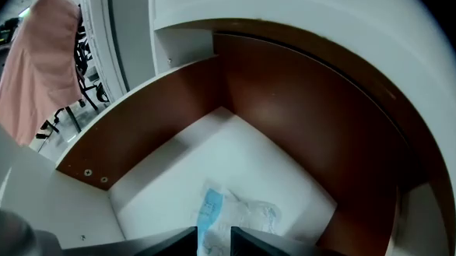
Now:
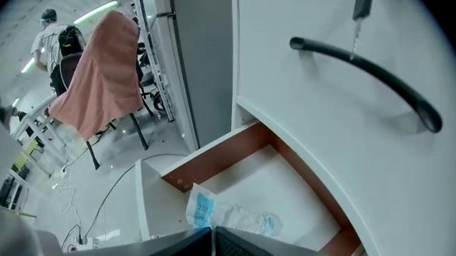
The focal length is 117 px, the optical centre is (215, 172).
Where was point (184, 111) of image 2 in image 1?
[118, 89]
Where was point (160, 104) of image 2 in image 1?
[104, 95]
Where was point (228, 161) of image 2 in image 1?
[160, 131]
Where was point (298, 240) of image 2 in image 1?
[286, 234]
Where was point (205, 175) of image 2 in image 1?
[130, 158]
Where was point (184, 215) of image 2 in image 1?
[99, 225]
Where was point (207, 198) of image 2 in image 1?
moved
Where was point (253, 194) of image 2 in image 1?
[204, 176]
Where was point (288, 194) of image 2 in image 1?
[258, 166]
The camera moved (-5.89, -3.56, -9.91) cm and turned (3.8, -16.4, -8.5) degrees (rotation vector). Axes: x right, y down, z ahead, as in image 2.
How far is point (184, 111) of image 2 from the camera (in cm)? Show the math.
Same point in image 1: (118, 89)
Lens distortion: too large to triangulate
Depth ≈ 49.9 cm
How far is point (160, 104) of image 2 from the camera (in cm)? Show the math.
Same point in image 1: (104, 95)
Lens distortion: too large to triangulate
Depth ≈ 116.7 cm
